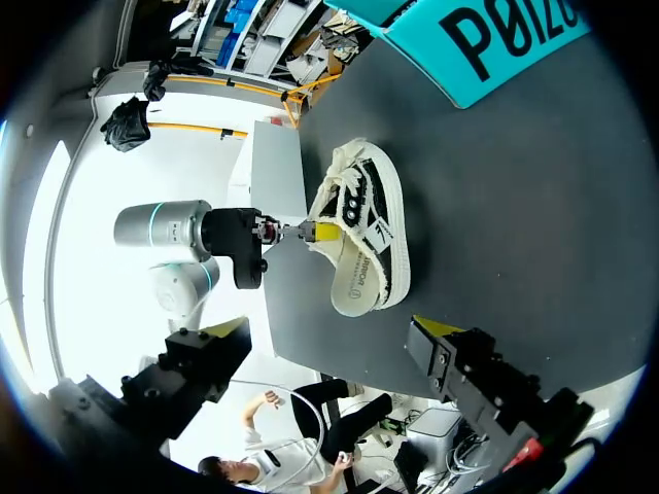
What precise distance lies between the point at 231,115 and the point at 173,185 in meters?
1.017

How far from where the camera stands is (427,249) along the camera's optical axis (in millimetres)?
259

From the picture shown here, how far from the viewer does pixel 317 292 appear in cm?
47.4

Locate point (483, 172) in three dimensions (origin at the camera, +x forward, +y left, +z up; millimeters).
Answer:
(192, -172, 82)

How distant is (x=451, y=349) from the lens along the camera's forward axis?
5.6 cm

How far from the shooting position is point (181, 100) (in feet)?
4.498

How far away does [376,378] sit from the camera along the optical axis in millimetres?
319

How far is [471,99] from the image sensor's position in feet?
0.583

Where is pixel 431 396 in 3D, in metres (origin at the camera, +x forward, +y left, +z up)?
(0.228, -0.143, -0.216)

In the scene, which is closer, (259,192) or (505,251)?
(505,251)

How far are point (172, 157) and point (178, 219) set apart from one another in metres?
1.786

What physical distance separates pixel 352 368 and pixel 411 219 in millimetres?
296

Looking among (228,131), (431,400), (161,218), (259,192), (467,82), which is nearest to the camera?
(467,82)

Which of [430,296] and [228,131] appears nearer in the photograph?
[430,296]

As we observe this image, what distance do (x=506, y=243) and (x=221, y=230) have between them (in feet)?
1.106

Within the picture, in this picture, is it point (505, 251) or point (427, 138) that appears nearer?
point (505, 251)

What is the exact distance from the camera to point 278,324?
0.680 metres

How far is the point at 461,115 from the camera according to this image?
20.3 cm

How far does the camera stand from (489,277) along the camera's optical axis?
0.189 m

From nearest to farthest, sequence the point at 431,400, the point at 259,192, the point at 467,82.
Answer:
the point at 467,82 < the point at 259,192 < the point at 431,400

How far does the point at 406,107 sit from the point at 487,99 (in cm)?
13.6

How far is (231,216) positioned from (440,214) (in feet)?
0.866

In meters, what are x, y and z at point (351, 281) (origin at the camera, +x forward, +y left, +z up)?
(0.280, -0.026, -0.047)
